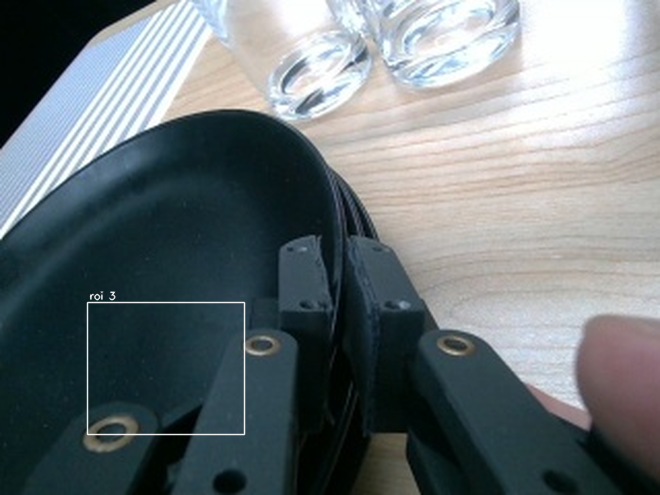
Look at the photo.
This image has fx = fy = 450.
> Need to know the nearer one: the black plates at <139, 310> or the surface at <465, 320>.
The surface at <465, 320>.
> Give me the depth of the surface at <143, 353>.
7.1 in.
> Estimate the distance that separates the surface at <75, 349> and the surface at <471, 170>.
7.4 in.
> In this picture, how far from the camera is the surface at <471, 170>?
7.0 in.
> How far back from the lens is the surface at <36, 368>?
7.6 in.
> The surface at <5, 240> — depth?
8.5 in.
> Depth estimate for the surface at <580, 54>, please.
7.4 in.
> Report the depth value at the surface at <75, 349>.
7.7 in.
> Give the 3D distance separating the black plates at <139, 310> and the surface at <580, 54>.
8.4 in.
